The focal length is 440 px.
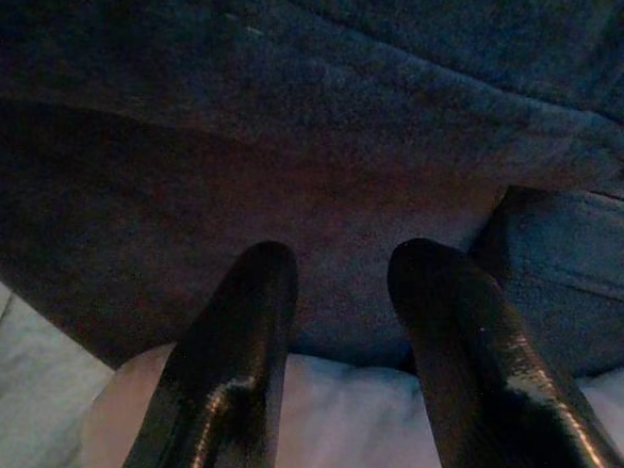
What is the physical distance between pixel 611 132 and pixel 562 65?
2.4 cm

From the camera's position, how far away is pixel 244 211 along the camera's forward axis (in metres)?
0.16

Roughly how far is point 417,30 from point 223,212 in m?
0.11

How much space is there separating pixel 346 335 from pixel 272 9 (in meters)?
0.20

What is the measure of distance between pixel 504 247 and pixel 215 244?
13.0 cm

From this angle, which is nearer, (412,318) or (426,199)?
(412,318)

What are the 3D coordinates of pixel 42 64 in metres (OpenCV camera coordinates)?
(-0.045, -0.028, 0.071)

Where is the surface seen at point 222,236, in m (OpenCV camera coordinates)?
(-0.036, 0.001, 0.175)

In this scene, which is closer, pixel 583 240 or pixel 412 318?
pixel 412 318

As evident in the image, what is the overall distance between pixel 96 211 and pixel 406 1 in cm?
13.4

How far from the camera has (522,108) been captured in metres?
0.08

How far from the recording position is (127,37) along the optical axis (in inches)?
2.63

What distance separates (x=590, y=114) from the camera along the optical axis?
0.278 feet

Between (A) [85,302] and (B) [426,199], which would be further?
(A) [85,302]

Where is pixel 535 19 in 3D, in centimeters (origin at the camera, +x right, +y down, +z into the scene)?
(3.8, -3.6, 7.1)

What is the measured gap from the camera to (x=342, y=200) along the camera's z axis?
0.17m

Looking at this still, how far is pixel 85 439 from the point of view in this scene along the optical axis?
0.767ft

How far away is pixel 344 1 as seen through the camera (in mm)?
65

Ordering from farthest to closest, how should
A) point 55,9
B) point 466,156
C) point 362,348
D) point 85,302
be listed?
1. point 362,348
2. point 85,302
3. point 466,156
4. point 55,9

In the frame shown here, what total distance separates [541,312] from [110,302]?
215 mm

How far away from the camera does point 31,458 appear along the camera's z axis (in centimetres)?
49.0

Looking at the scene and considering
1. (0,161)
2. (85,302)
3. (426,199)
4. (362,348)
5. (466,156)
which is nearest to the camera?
(466,156)

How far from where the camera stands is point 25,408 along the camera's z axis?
0.51 meters
